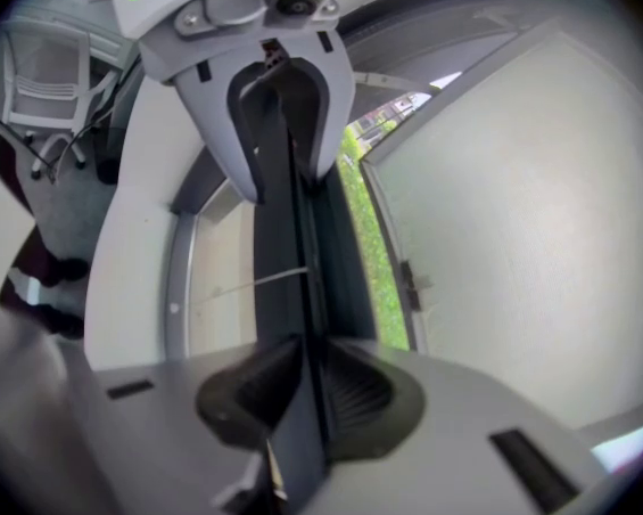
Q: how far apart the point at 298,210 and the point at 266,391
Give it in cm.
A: 13.2 cm
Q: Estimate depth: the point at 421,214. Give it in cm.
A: 37.8 cm
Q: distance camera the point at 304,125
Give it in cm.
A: 11.2 cm
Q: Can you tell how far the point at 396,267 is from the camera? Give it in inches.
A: 15.2 in
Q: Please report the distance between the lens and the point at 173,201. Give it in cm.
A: 56.6 cm
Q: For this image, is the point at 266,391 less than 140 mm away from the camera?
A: yes
